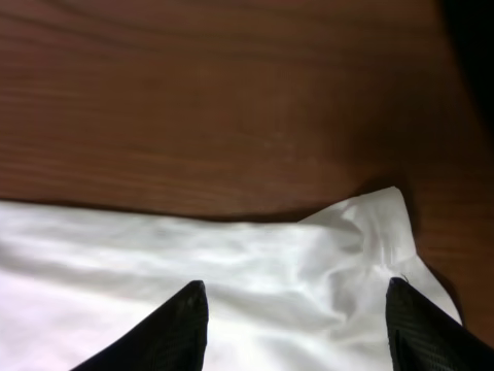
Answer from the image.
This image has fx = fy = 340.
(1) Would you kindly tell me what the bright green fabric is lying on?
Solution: The fabric is actually white, and it is lying on a brown, wood-like surface.
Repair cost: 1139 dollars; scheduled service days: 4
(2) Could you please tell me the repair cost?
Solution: 1139 dollars
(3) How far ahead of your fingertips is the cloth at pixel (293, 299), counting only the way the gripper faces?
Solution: roughly 78 mm
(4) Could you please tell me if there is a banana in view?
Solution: No, there is no banana in view.
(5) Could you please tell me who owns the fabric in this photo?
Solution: I'm sorry, but the photo can't show who owns the fabric.
